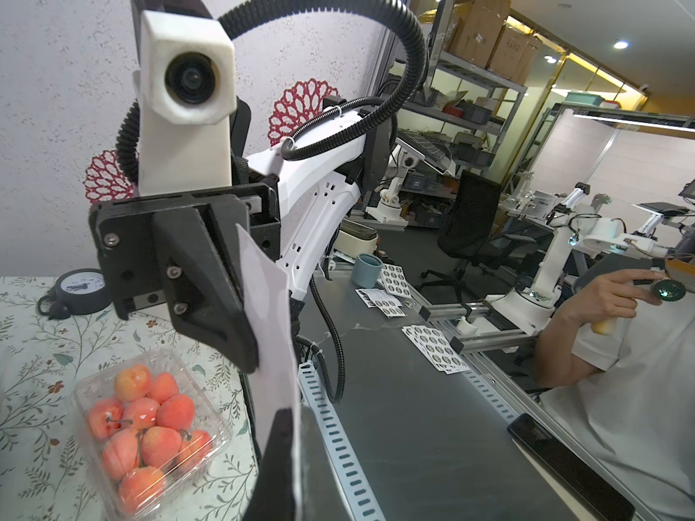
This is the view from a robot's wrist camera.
(1) Is the spot at (217, 461) further away from the camera than the spot at (124, 251)? Return a boolean.
Solution: True
(2) Let me check the distance from the spot at (217, 461) to the spot at (501, 458). In cm, please. Answer in a sentence.
Solution: Measured point to point, the spot at (217, 461) and the spot at (501, 458) are 46.4 centimeters apart.
(3) Give the depth of the spot at (139, 475) relative to the camera. In cm, please. Answer in a sentence.
Solution: In camera coordinates, the spot at (139, 475) has a depth of 27.4 centimeters.
(4) Tell me if the spot at (187, 155) is nearer to the camera than 30 centimeters. Return a boolean.
Solution: True
(5) What's the straight distance from the spot at (187, 155) over to the spot at (148, 48), in cm? Answer in a sentence.
Solution: The spot at (187, 155) and the spot at (148, 48) are 4.8 centimeters apart.
(6) camera to the spot at (501, 458) distance pls
In cm, please. Answer in a sentence.
Solution: The z-distance from the camera to the spot at (501, 458) is 54.0 centimeters.
